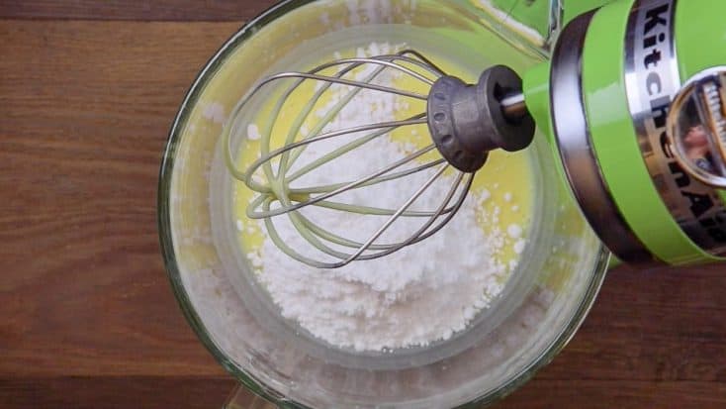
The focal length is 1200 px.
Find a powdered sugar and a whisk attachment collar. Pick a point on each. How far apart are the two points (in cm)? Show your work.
Powdered sugar: pixel (396, 278), depth ≈ 70.9 cm
Whisk attachment collar: pixel (479, 117), depth ≈ 57.9 cm
Difference across the image ≈ 9.4 cm
Depth difference = 70.9 − 57.9 = 13.0 cm
Distance = √(difference across the image² + depth difference²) = √(9.4² + 13.0²) = 16.0 cm
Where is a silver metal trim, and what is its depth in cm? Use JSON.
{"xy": [584, 152], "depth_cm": 54.5}
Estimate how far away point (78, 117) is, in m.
0.814
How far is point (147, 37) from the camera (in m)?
0.810
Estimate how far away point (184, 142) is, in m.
0.720
